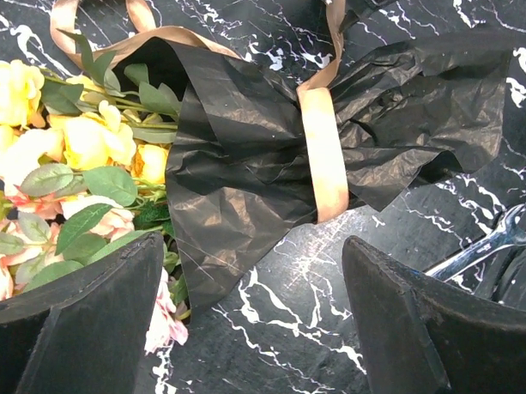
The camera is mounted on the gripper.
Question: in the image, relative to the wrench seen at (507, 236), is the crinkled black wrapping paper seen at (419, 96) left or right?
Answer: left

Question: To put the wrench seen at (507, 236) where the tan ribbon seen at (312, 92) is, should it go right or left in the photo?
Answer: left

